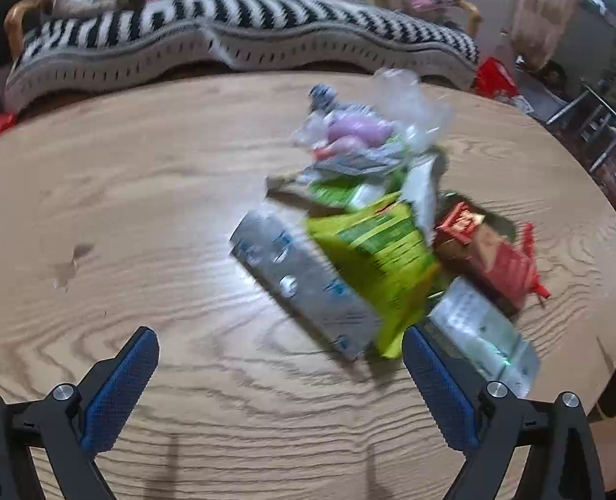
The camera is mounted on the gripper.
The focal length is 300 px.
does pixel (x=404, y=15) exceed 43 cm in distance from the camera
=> Yes
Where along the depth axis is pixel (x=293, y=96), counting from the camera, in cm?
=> 34.9 cm
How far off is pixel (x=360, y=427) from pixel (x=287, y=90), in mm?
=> 377 mm
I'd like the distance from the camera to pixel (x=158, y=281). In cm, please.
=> 17.8 cm
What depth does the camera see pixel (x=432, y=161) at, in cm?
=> 23.0 cm
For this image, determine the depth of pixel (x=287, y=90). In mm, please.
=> 358 mm
